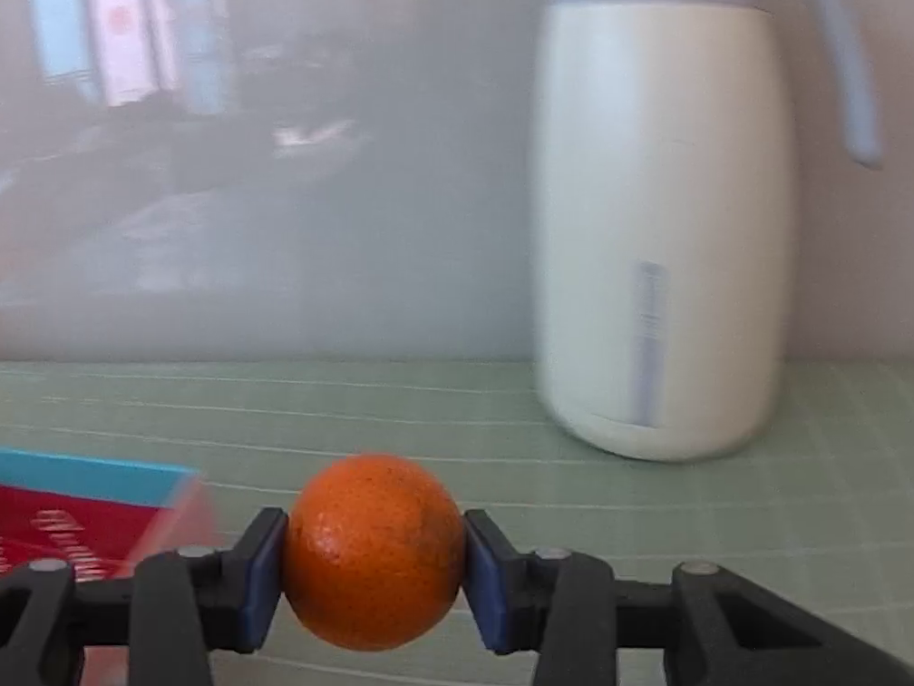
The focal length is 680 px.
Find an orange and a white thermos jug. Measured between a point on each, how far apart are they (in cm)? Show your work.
Orange: at (377, 543), depth ≈ 10.9 cm
White thermos jug: at (664, 122), depth ≈ 24.2 cm
Offset across the image ≈ 17.2 cm
Depth offset = 24.2 - 10.9 = 13.3 cm
Total distance = sqrt(offset across the image^2 + depth offset^2) = sqrt(17.2^2 + 13.3^2) = 21.7 cm
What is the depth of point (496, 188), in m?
0.397
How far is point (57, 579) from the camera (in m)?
0.083
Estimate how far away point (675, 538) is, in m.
0.258
